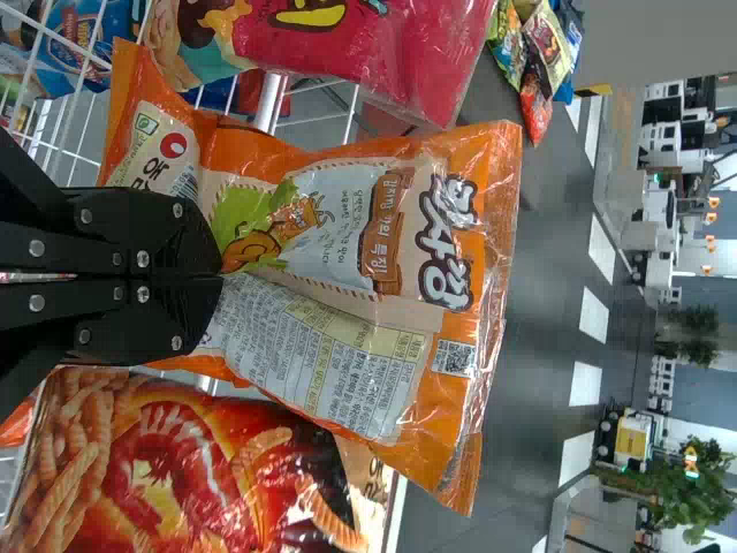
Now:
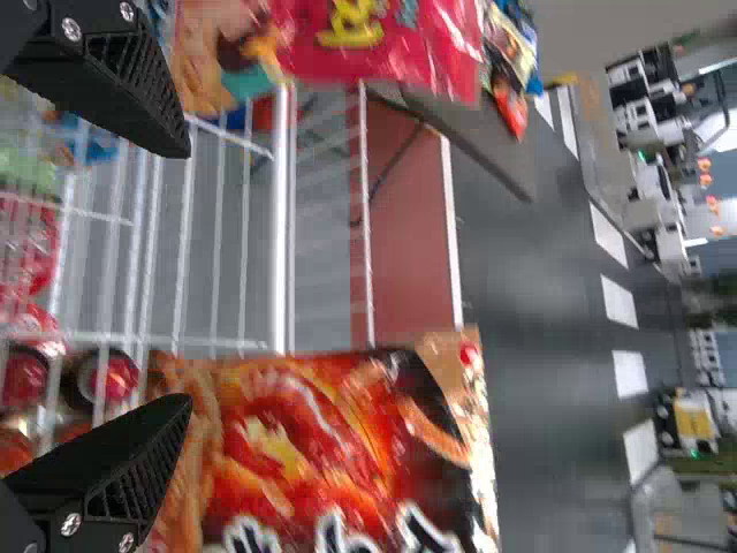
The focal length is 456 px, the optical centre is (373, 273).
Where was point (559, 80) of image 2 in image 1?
[592, 89]
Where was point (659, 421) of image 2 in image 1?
[600, 433]
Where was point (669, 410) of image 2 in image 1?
[612, 426]
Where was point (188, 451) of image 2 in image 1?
[67, 475]
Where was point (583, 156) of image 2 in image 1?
[599, 165]
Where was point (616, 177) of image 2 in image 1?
[626, 194]
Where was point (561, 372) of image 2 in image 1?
[521, 372]
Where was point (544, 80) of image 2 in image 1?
[577, 87]
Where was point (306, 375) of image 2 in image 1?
[209, 424]
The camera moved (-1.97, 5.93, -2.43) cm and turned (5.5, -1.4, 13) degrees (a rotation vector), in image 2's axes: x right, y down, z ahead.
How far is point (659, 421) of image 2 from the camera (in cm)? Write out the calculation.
In image 1: (600, 433)
Lens distortion: small
Corrected for the turn = (600, 433) rotated by (-5.5, 1.4, -13) degrees = (659, 426)
Parallax in y = 426 − 421 = 5 px, too small to triangulate
Depth ≈ 652.0 cm
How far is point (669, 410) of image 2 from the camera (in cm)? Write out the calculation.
In image 1: (612, 426)
Lens distortion: small
Corrected for the turn = (612, 426) rotated by (-5.5, 1.4, -13) degrees = (669, 416)
Parallax in y = 416 − 410 = 6 px, too small to triangulate
Depth ≈ 653.7 cm
